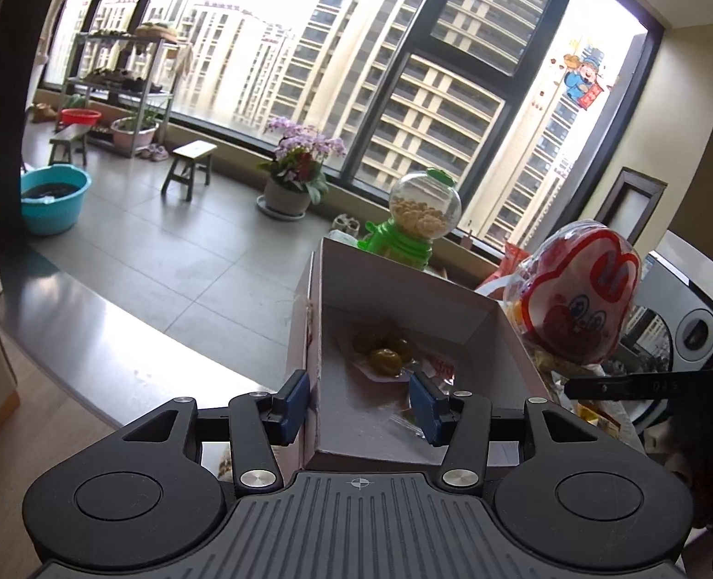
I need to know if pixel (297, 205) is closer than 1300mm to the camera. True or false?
False

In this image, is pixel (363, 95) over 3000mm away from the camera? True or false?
False

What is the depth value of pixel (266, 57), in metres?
That's 1.730m.

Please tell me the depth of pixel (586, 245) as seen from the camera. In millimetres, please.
About 389mm from the camera.

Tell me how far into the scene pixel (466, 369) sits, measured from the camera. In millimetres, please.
About 328mm from the camera.

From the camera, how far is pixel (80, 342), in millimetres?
672mm, roughly.

